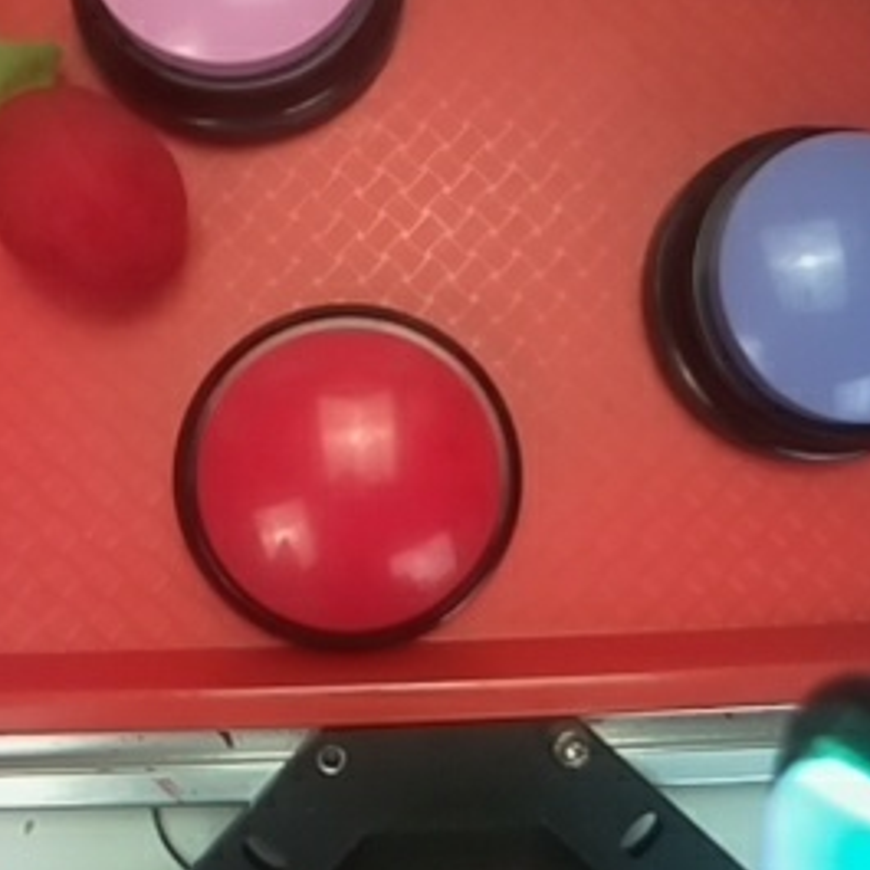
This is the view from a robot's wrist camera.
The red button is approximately 78mm in width.
